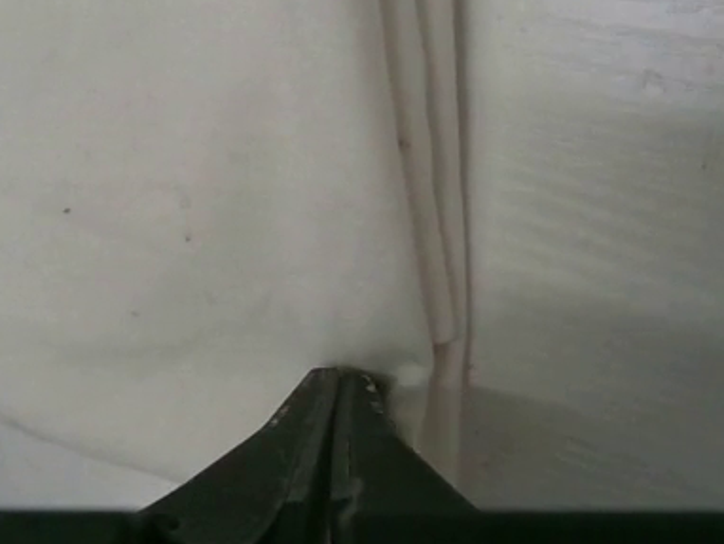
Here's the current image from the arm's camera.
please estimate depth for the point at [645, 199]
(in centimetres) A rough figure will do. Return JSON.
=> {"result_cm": 12}
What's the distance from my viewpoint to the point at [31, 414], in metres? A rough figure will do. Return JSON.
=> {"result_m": 0.22}
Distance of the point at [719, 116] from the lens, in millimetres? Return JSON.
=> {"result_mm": 109}
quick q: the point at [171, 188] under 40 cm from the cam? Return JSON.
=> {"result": true}
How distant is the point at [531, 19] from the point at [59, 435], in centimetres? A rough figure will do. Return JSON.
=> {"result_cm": 18}
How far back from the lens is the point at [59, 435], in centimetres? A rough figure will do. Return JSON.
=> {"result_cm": 22}
